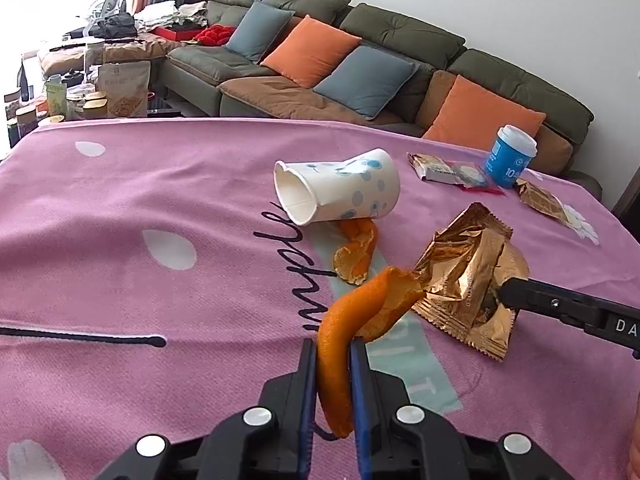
Q1. A gripper sweeps horizontally across the image from the right edge to the left edge. Which does it pass first, the blue-white cup at (514, 148) or the white paper cup at (360, 186)?
A. the white paper cup
B. the blue-white cup
A1. B. the blue-white cup

Q2. To keep a napkin apart from the pink flowered cloth at (155, 227), which side of the photo, left or right, should it be placed on?
A. right
B. left
A2. A. right

Q3. If the photo were flipped upside down, which of the orange peel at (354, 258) or the blue-white cup at (514, 148) would end up nearer the bottom edge?
A. the blue-white cup
B. the orange peel
A3. A. the blue-white cup

Q4. If something were placed exactly halfway between the white paper cup at (360, 186) and the blue-white cup at (514, 148), would it appear to the left of the white paper cup at (360, 186)?
A. no
B. yes
A4. A. no

Q5. Moving straight at a fixed speed, which of the orange peel or the blue-white cup at (514, 148) would take the camera more seconds to touch?
A. the orange peel
B. the blue-white cup
A5. B. the blue-white cup

Q6. If the picture stays fixed, which way must the frame move to put the pink flowered cloth at (155, 227) in the centre, right or left?
A. left
B. right
A6. A. left

